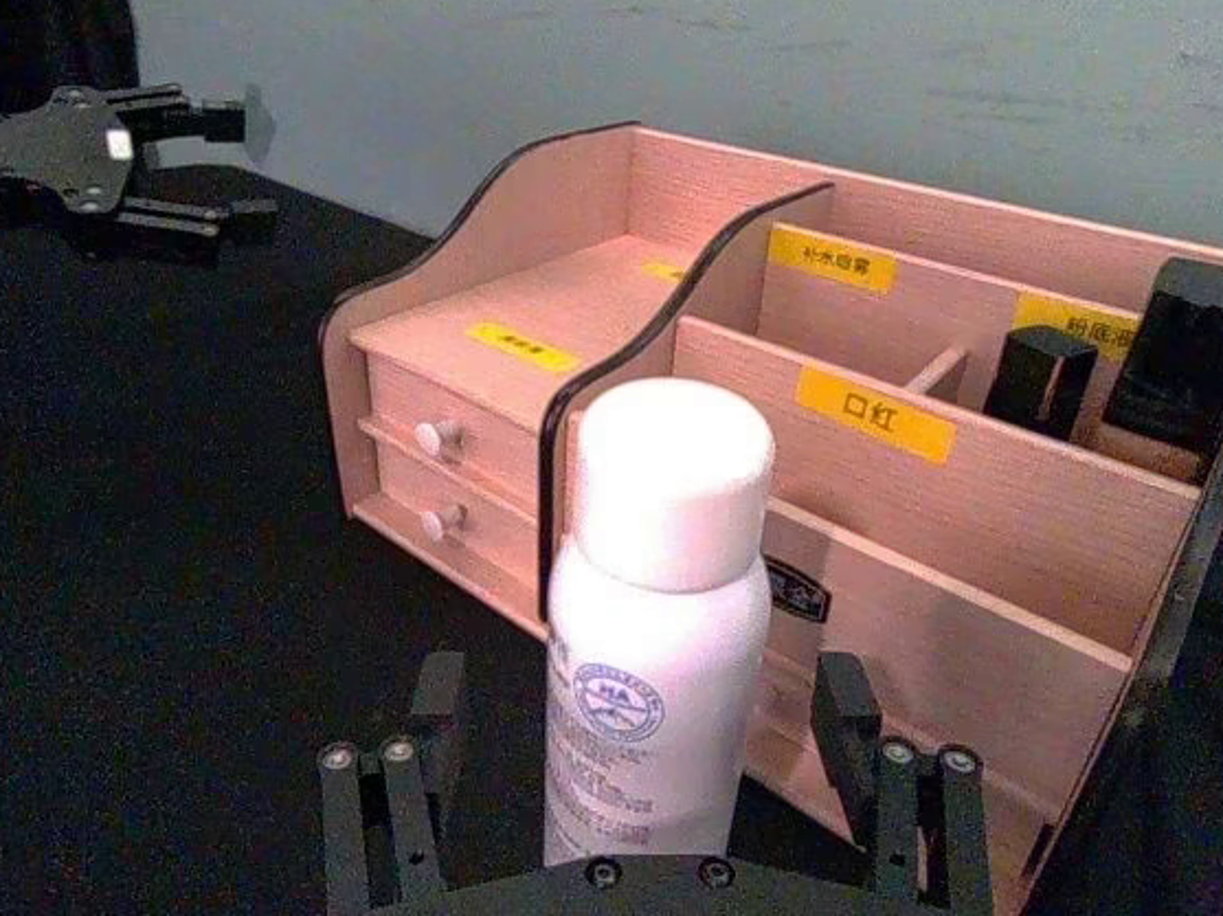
- To pick up the round blue logo located at (618, 704), how wide is it across? Give it in m. Format: JSON
- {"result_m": 0.018}
- Could you estimate how far the round blue logo located at (618, 704) is from the camera? Give it in m. Format: JSON
- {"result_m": 0.160}
